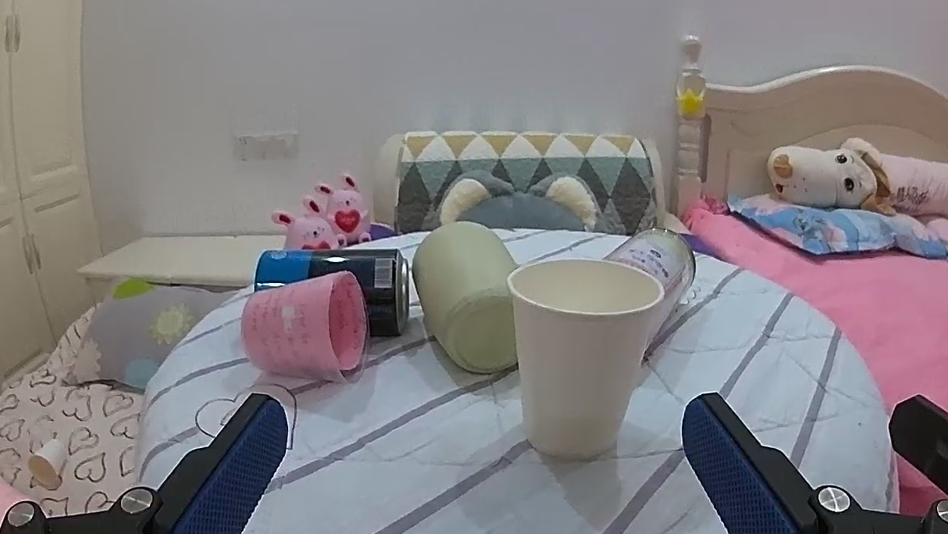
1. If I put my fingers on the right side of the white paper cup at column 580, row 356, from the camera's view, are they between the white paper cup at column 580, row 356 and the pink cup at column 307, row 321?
no
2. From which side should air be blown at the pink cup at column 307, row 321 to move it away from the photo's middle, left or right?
right
